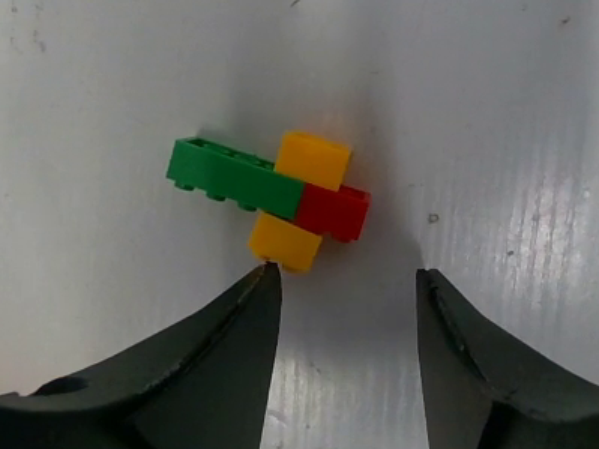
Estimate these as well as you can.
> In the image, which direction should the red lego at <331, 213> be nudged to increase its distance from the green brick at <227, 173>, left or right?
right
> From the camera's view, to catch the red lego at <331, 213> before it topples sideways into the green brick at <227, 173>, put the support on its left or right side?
left
